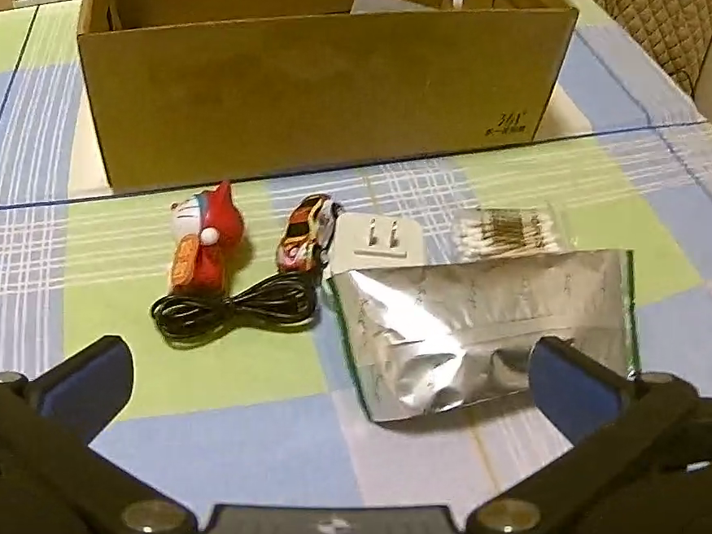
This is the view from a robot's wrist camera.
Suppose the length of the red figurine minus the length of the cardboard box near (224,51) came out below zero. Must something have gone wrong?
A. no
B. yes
A.
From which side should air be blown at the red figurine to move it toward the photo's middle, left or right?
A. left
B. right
A.
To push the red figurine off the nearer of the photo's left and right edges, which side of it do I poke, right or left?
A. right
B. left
A.
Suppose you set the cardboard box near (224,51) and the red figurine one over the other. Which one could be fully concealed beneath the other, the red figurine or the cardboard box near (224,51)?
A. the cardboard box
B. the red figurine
B.
